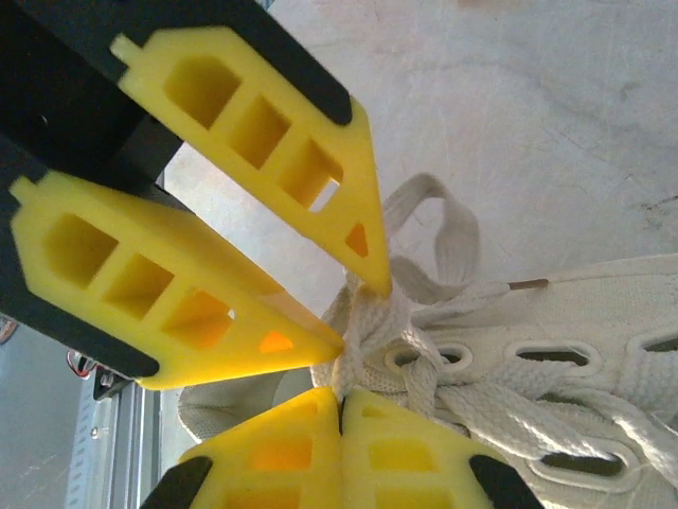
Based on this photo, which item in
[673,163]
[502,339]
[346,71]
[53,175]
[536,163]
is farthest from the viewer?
[346,71]

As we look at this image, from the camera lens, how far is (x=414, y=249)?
0.757 feet

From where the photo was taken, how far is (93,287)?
0.241ft

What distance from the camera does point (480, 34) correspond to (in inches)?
9.98

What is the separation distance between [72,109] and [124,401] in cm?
37.1

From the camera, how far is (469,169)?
22.6 cm

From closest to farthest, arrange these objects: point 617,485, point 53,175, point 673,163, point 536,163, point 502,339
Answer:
point 53,175 < point 617,485 < point 502,339 < point 673,163 < point 536,163

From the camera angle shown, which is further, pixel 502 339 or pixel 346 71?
pixel 346 71

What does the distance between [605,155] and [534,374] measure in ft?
0.409

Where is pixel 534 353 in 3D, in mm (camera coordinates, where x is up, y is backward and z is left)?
(-27, -116, -56)

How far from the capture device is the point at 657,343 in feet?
0.355

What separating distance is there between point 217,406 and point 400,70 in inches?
9.70

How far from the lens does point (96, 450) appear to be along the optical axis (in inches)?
15.30

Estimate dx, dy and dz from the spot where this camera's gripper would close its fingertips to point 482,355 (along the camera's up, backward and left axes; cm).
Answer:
(0.7, -2.2, -4.0)

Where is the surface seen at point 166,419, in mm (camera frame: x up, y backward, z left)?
(-131, -333, 135)

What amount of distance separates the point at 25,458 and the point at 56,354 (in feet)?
0.409

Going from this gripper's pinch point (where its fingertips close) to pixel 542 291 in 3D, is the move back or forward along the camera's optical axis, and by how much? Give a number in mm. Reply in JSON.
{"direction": "forward", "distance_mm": 42}

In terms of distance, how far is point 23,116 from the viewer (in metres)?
0.078

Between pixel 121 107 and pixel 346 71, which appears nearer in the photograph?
pixel 121 107

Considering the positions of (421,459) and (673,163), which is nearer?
(421,459)

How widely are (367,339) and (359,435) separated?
2.9 cm

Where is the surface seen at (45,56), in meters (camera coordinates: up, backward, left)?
(0.036, -0.074, 0.052)

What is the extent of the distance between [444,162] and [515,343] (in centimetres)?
14.5

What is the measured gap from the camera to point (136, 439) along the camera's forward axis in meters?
0.353

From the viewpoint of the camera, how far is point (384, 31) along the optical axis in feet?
1.050

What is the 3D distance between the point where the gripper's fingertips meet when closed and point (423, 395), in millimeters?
26

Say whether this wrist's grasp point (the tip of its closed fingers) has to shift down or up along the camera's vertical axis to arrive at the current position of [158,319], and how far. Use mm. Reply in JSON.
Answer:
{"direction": "up", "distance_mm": 23}
